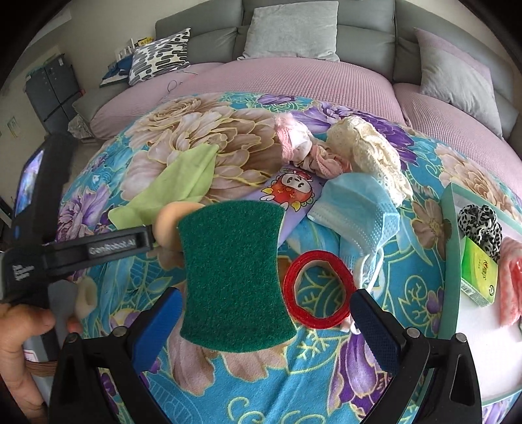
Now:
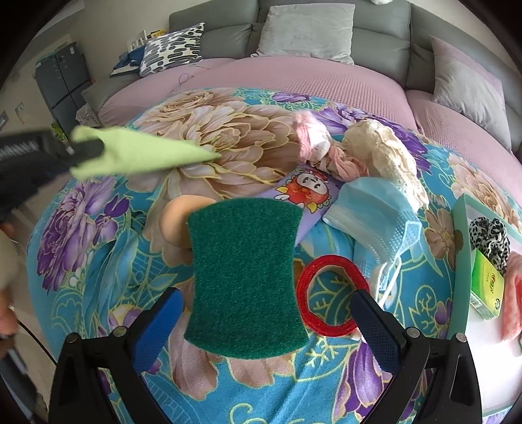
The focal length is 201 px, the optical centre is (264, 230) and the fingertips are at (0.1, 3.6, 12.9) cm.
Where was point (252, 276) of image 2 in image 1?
[238, 274]
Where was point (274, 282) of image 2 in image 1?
[259, 278]
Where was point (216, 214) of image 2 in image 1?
[204, 217]
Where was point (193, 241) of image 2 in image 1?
[184, 244]
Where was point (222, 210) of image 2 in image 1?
[209, 214]
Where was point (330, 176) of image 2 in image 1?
[313, 174]
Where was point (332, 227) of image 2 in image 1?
[317, 223]
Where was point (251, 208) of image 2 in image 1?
[235, 210]
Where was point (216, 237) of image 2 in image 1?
[205, 239]
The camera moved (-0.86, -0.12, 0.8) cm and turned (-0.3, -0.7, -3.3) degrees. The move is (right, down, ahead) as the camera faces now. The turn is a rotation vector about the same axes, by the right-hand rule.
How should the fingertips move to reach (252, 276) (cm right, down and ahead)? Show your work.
Match in image 1: (238, 274)
Lens distortion: small
Without the rotation = (238, 274) rotated by (0.3, 0.7, 3.3) degrees = (238, 271)
Disparity in x = 238 − 252 = -14 px
Pixels from centre = 238 − 264 = -26 px
Depth = (focal length × move right − pixels from centre × move ahead) ÷ disparity = (201 × (-0.86) − (-26) × 0.8) ÷ (-14) = (-172.86 − (-20.8)) ÷ (-14) = -152.06 ÷ (-14) = 10.9 cm
Right of the camera = (x − centre x) × depth ÷ focal length = (252 − 264) × 10.9 ÷ 201 = -0.7 cm
Down from the camera = (y − centre y) × depth ÷ focal length = (276 − 230) × 10.9 ÷ 201 = 2.5 cm
Offset = (right, down, depth) − fingertips = (-0.7, 2.5, 10.9) − (0.1, 3.6, 12.9) = (-0.8, -1.1, -2.0) cm
Between the fingers? maybe
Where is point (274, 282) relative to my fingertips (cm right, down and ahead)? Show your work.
Match in image 1: (259, 278)
Lens distortion: small
Without the rotation = (259, 278) rotated by (0.3, 0.7, 3.3) degrees = (259, 277)
Disparity in x = 259 − 274 = -15 px
Pixels from centre = 259 − 264 = -5 px
Depth = (focal length × move right − pixels from centre × move ahead) ÷ disparity = (201 × (-0.86) − (-5) × 0.8) ÷ (-15) = (-172.86 − (-4)) ÷ (-15) = -168.86 ÷ (-15) = 11.3 cm
Right of the camera = (x − centre x) × depth ÷ focal length = (274 − 264) × 11.3 ÷ 201 = 0.6 cm
Down from the camera = (y − centre y) × depth ÷ focal length = (282 − 230) × 11.3 ÷ 201 = 2.9 cm
Offset = (right, down, depth) − fingertips = (0.6, 2.9, 11.3) − (0.1, 3.6, 12.9) = (0.5, -0.7, -1.6) cm
Between the fingers? maybe
